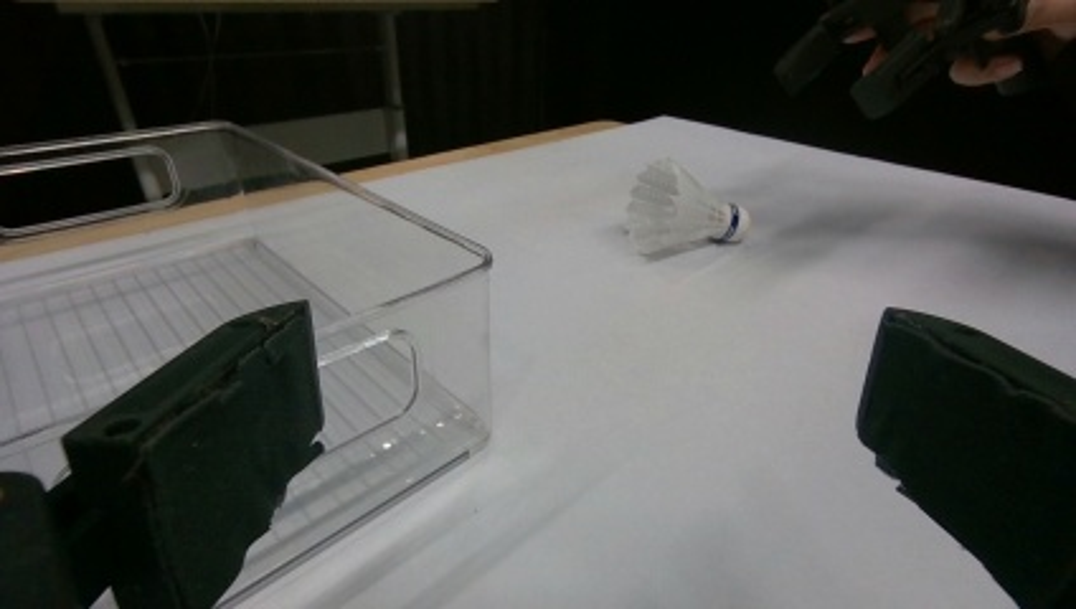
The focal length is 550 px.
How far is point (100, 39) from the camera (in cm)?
129.3
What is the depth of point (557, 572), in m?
0.168
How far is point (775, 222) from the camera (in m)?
0.421
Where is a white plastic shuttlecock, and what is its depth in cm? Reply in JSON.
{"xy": [678, 214], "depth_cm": 34.9}
